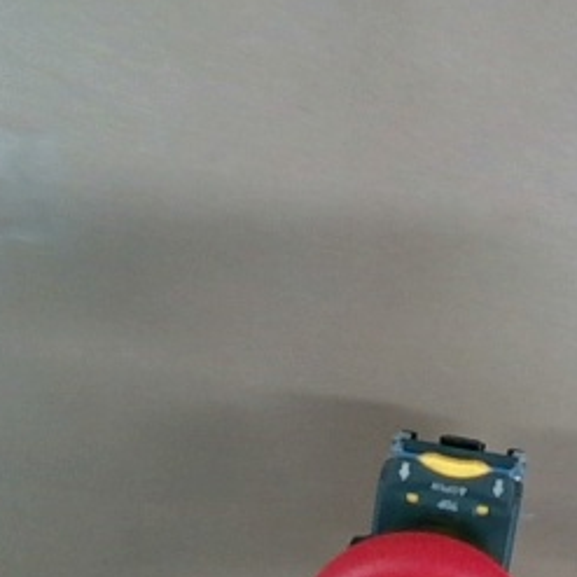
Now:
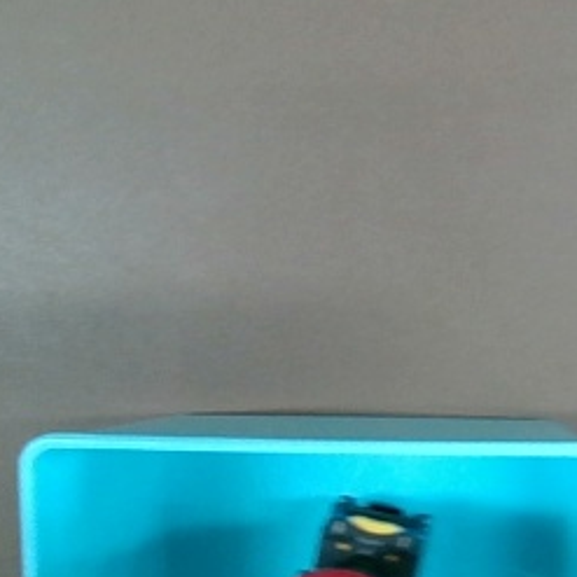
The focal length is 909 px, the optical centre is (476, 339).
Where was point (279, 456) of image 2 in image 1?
out of view
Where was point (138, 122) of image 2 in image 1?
out of view
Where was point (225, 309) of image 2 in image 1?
out of view
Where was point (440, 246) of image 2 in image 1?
out of view
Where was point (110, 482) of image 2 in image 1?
out of view
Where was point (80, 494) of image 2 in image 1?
out of view
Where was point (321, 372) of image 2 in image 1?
out of view
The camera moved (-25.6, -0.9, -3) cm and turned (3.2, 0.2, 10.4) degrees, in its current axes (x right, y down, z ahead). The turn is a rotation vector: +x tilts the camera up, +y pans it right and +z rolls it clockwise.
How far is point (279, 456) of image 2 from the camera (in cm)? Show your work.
Match in image 1: out of view, so can't triangulate
Estimated depth ≈ 28.3 cm
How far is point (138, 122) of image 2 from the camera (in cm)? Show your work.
Match in image 1: out of view, so can't triangulate
Estimated depth ≈ 27.5 cm
